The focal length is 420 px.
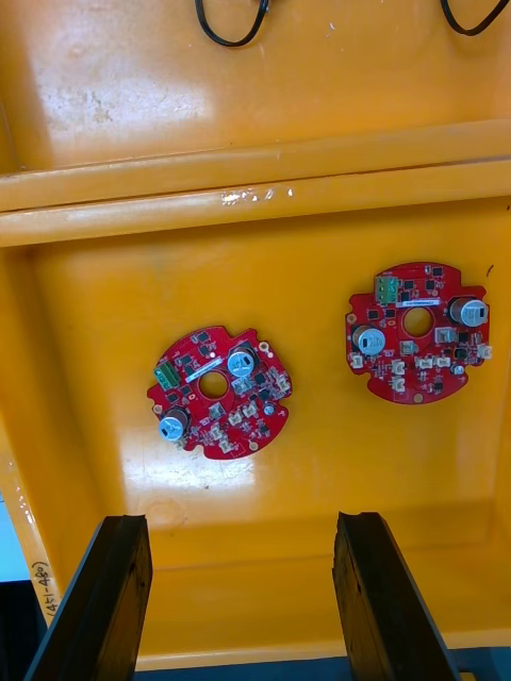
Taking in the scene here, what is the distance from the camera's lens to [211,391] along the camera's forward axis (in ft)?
0.93

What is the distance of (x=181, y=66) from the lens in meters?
0.22

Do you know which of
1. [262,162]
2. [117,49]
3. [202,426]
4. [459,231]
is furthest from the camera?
[202,426]

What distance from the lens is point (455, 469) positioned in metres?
0.31

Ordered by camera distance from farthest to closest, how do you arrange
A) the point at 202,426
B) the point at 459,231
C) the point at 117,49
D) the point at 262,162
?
the point at 202,426, the point at 459,231, the point at 117,49, the point at 262,162

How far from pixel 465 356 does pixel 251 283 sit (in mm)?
143

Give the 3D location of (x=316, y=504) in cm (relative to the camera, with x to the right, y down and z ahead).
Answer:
(5.4, 13.3, 31.8)

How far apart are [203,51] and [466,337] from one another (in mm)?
227

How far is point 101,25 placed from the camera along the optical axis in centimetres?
21.8

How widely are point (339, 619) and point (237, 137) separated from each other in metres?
0.33

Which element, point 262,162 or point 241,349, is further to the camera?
point 241,349

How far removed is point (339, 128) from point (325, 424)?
190mm

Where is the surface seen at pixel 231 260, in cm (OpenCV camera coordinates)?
(-0.8, -4.3, 25.7)

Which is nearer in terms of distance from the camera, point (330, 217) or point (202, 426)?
point (330, 217)

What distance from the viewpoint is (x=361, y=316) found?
262mm

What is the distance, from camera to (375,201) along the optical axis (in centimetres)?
18.5

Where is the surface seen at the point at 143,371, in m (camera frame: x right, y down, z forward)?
(-0.069, 0.028, 0.282)

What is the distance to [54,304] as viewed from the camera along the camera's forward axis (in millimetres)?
268

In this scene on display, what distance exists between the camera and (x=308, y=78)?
0.23 metres

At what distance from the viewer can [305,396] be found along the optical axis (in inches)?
11.30

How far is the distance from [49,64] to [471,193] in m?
0.23

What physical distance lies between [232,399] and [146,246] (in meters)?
0.11

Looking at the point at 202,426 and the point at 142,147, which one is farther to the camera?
the point at 202,426
